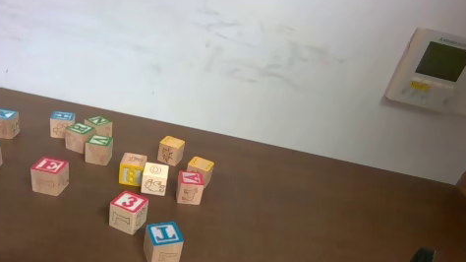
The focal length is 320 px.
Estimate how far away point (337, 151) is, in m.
0.642
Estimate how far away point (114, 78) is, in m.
0.578
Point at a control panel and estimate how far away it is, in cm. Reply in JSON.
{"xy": [441, 67], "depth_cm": 54.3}
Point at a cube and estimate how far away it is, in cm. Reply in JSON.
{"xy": [192, 181], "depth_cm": 40.1}
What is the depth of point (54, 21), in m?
0.532
